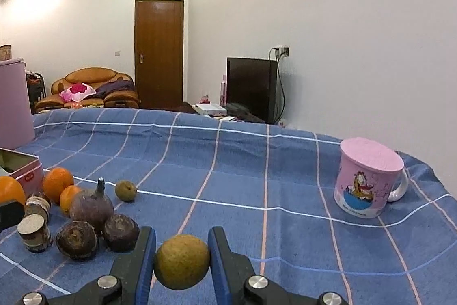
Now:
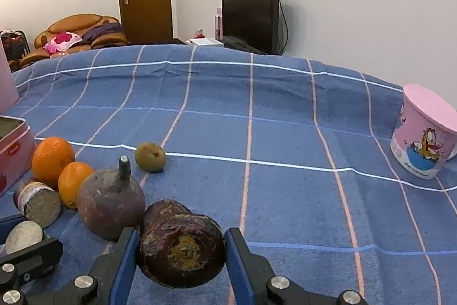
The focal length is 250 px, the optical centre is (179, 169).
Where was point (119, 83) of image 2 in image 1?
[116, 138]
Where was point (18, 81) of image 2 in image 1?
[36, 123]
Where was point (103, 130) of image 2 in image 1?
[98, 171]
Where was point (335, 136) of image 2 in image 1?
[279, 186]
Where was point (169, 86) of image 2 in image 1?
[153, 144]
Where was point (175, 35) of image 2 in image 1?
[184, 98]
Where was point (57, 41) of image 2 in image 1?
[72, 91]
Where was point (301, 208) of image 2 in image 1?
[226, 231]
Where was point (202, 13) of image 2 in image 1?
[210, 78]
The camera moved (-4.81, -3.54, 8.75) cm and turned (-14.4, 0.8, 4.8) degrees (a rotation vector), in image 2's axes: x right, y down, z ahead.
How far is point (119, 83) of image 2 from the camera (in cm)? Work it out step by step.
Match in image 1: (116, 138)
Lens distortion: too large to triangulate
Depth ≈ 37.1 cm
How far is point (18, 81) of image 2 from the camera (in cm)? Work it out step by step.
Match in image 1: (36, 123)
Lens distortion: too large to triangulate
Depth ≈ 46.0 cm
